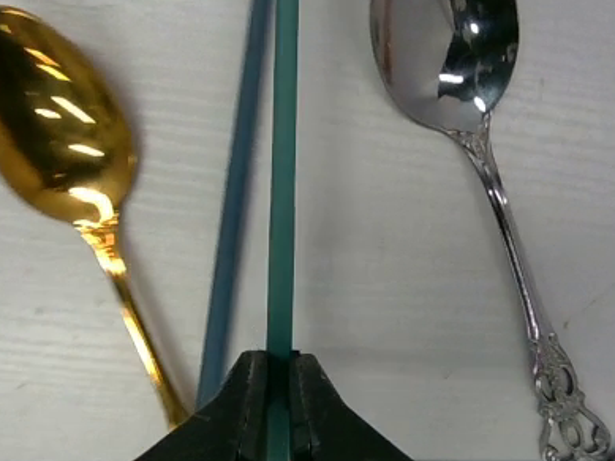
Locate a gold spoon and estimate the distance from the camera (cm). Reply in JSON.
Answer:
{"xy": [48, 100], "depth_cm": 13.9}

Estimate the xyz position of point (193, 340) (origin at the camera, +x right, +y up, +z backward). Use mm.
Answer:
(-32, -30, -170)

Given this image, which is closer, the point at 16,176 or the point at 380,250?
the point at 16,176

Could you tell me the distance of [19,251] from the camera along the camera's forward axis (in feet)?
0.53

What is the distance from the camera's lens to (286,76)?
14.4cm

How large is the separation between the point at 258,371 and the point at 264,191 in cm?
5.4

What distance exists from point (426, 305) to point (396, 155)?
0.04 m

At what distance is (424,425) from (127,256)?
97 millimetres

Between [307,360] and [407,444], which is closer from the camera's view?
[307,360]

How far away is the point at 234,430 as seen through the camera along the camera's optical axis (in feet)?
0.30

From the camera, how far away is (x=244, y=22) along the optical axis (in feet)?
0.51

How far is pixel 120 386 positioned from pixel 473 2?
5.20 inches

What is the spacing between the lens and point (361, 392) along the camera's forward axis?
175 millimetres

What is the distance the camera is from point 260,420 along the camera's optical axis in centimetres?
11.3

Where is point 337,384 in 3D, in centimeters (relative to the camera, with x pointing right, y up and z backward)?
(0.8, -4.4, -17.5)

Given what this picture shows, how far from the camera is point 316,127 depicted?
0.16 metres

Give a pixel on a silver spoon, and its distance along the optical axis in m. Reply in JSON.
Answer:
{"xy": [449, 14], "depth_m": 0.139}

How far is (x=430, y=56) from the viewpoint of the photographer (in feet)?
0.47
